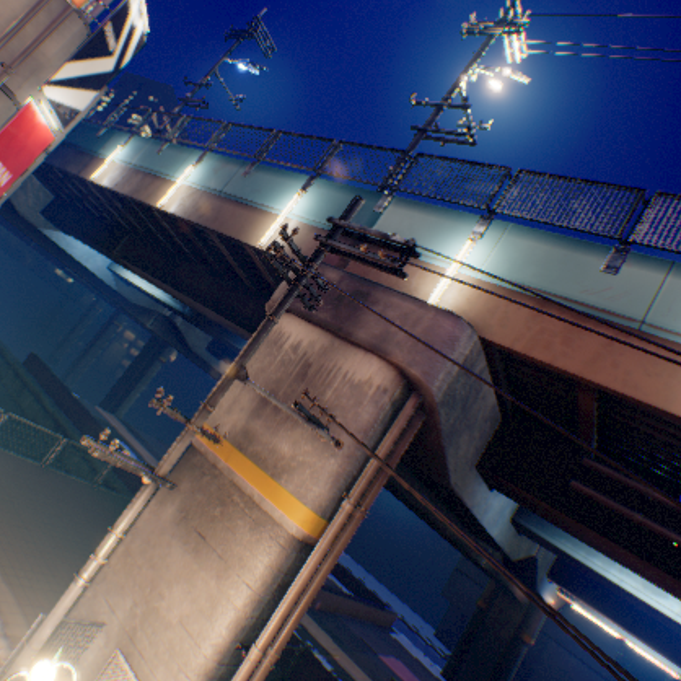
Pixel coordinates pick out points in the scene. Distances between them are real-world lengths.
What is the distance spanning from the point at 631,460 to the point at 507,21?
38.8 feet

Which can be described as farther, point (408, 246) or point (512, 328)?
point (512, 328)

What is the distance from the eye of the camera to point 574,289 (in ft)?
32.1

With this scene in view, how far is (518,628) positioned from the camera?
34.4 metres

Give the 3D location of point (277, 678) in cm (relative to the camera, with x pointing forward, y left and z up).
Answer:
(1631, 198, -974)

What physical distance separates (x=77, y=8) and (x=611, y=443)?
1663 cm

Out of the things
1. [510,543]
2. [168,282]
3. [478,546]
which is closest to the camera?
[478,546]

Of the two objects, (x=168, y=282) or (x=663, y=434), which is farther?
(x=168, y=282)

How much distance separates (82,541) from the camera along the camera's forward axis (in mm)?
14628

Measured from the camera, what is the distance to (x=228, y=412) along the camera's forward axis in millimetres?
10362

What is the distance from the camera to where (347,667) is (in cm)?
2234

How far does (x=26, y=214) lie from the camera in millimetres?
26092

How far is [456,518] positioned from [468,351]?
394 inches

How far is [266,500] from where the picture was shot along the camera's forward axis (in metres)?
9.24

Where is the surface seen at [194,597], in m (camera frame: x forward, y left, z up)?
(8.96, 2.49, -4.21)

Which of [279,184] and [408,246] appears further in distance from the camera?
[279,184]

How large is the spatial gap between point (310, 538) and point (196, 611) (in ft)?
7.16

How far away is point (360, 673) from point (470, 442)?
1586 cm

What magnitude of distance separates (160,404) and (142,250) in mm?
15449

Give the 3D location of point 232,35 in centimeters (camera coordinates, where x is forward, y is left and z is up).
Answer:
(2146, 484, 1366)

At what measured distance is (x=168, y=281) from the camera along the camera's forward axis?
1963 centimetres

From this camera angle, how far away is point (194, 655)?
8.55 metres

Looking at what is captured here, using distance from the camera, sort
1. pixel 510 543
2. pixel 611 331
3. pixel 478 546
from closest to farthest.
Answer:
pixel 478 546, pixel 611 331, pixel 510 543
